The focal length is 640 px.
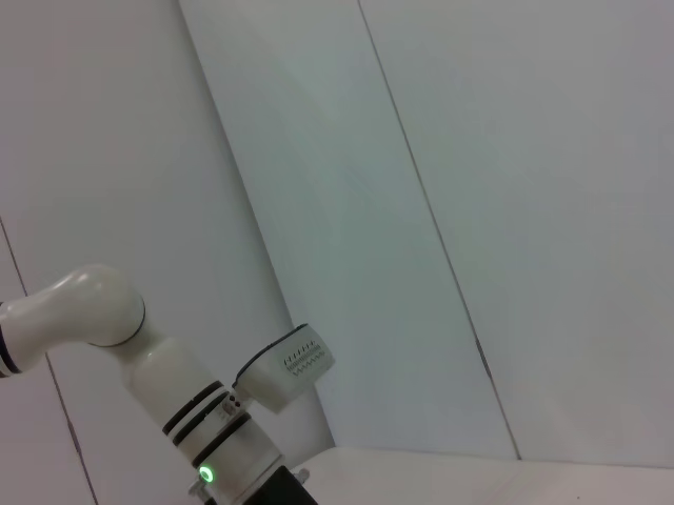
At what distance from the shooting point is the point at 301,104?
0.914 m

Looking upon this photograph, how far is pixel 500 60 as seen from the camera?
0.644 m

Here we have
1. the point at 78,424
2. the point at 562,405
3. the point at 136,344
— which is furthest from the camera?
the point at 78,424

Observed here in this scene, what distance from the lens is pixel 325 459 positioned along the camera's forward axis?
1.049 m

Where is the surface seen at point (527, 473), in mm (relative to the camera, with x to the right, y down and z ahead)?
(211, 253, 742)

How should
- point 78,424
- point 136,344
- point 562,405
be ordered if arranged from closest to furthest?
point 136,344 → point 562,405 → point 78,424

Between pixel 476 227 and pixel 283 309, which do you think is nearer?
pixel 476 227

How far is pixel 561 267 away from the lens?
0.656m

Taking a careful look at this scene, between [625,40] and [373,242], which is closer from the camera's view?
[625,40]

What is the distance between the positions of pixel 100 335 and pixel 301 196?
508 millimetres

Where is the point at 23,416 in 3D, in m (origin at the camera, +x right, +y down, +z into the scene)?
(-0.430, 0.216, 0.864)

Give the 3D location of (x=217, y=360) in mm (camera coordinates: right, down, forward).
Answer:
(-206, 171, 1040)

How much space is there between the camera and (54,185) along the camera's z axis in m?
0.921

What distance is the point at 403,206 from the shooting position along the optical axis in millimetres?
810

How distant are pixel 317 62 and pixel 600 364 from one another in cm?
51.9

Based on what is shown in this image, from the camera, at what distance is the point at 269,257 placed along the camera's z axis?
1.123 metres

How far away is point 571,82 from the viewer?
0.593 m

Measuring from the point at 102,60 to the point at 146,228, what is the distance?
0.874 ft

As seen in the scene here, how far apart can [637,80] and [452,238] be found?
0.277 meters

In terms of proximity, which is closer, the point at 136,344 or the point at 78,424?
the point at 136,344

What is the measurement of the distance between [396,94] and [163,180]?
17.45 inches

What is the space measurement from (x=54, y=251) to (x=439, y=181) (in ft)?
1.811

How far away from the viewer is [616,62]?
557mm
